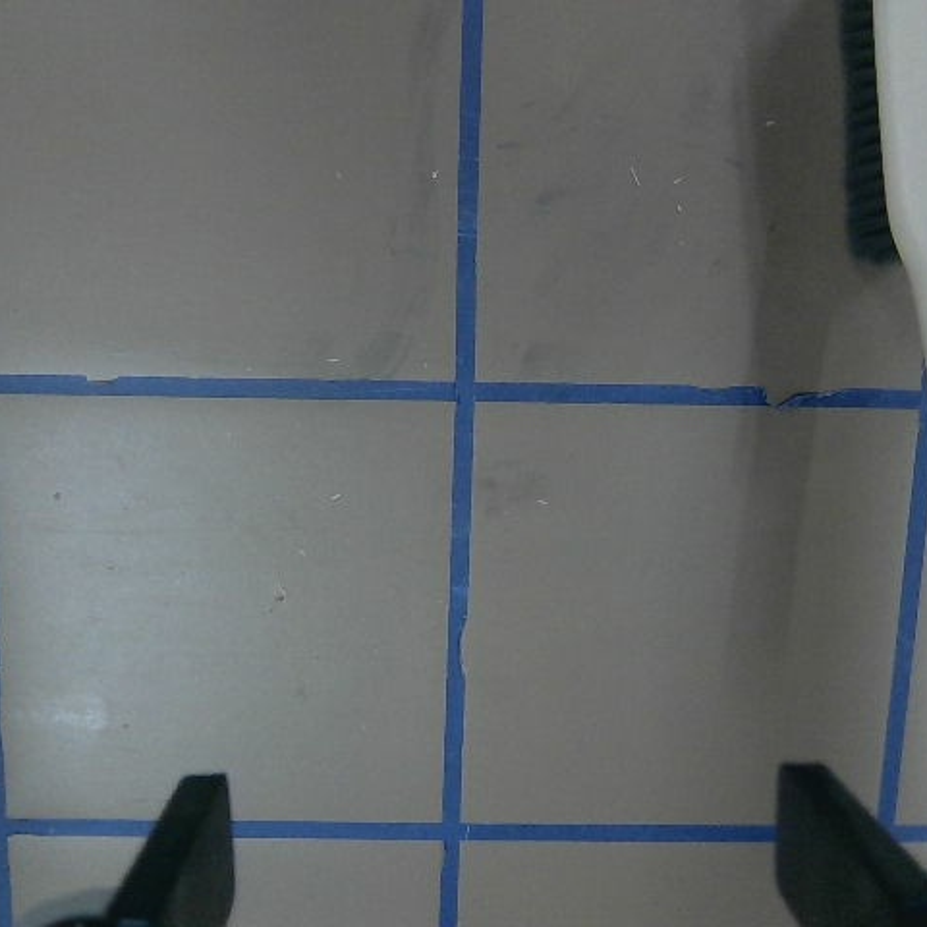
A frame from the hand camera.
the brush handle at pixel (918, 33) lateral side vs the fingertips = right
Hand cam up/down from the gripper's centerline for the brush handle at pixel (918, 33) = up
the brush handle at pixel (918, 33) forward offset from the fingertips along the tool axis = 0.248 m
